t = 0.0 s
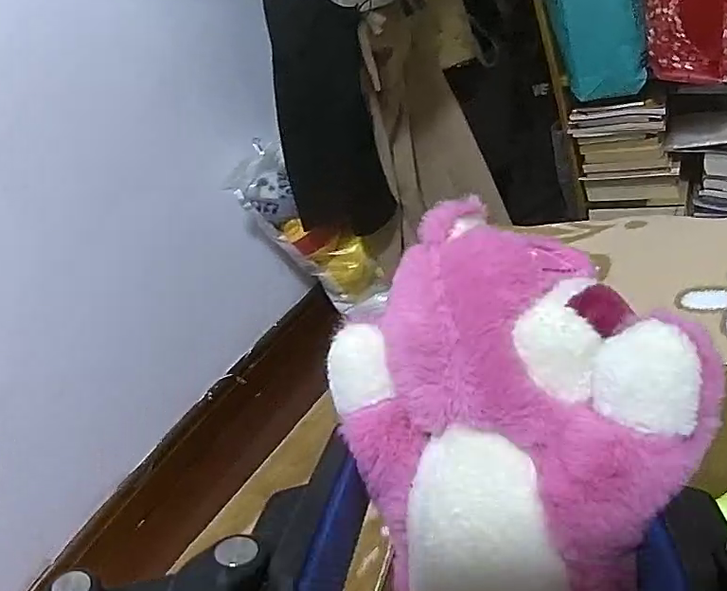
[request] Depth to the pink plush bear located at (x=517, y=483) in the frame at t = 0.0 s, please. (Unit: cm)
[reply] 8.5 cm or so.
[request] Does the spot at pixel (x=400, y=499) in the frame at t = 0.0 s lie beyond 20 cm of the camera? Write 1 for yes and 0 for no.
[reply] 0
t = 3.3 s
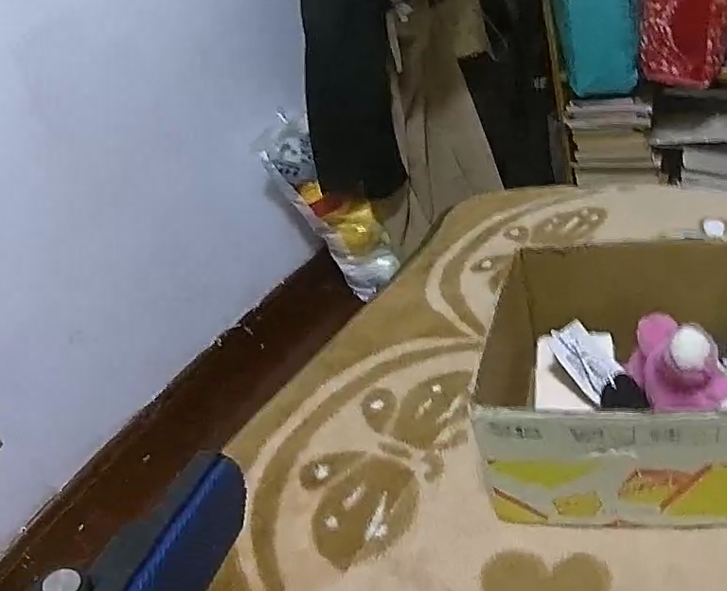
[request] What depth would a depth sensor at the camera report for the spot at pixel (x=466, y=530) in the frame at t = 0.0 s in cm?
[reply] Maybe 8.6 cm.
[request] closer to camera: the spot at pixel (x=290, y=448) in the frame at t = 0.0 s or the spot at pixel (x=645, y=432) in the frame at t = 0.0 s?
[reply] The spot at pixel (x=645, y=432) in the frame at t = 0.0 s is closer.
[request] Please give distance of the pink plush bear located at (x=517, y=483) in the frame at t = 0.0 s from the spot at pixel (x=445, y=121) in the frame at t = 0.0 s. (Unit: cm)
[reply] It comes to 108.6 cm.
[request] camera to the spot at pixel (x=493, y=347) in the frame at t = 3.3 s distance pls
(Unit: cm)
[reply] Around 32.1 cm.
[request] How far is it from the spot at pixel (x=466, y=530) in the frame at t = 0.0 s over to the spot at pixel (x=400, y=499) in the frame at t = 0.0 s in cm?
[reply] approx 1.4 cm
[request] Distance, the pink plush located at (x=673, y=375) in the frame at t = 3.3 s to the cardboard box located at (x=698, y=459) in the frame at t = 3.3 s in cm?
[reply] ~4.6 cm
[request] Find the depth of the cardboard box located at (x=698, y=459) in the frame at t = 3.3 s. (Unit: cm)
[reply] Estimated at 24.5 cm.
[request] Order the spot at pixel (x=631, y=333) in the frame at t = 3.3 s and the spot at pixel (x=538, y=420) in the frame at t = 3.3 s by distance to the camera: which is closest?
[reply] It looks like the spot at pixel (x=538, y=420) in the frame at t = 3.3 s is nearer.
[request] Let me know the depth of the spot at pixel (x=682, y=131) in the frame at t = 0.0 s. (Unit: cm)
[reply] 98.3 cm from the camera.
